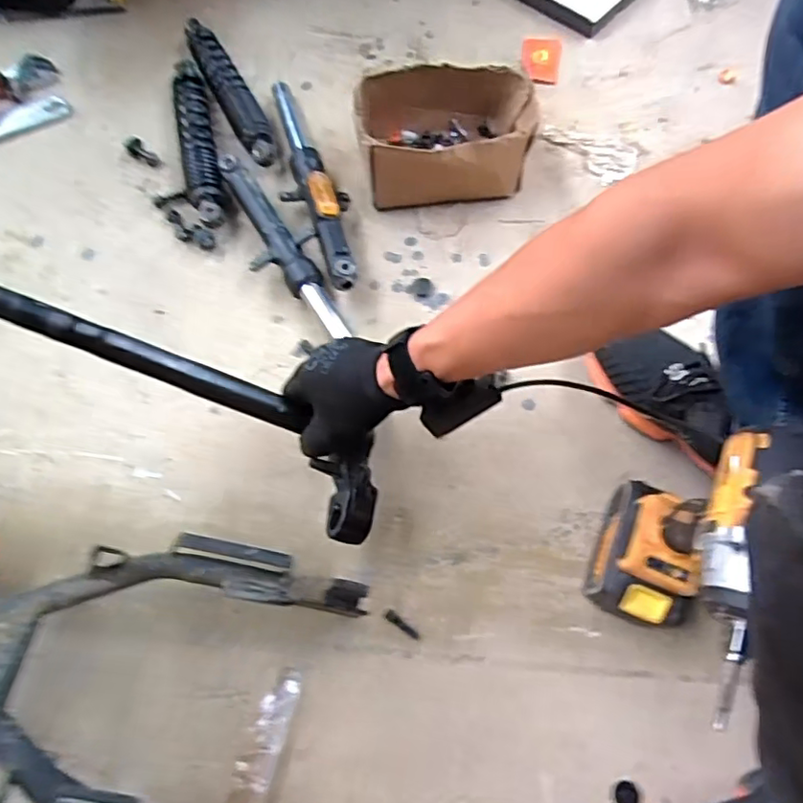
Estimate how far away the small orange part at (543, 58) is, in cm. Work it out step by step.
Edges: (541, 37), (541, 83)
Real size ≈ 6.7 cm
Apparent size = 83 − 37 = 46 px
Focal length ≈ 580 px
Depth = focal length × real size / apparent size = 580 × 6.7 / 46 = 84.5 cm
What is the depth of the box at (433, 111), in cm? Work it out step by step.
Edges: (355, 124), (539, 124)
Real size ≈ 23.1 cm
Apparent size = 539 − 355 = 184 px
Depth = focal length × real size / apparent size = 580 × 23.1 / 184 = 72.8 cm
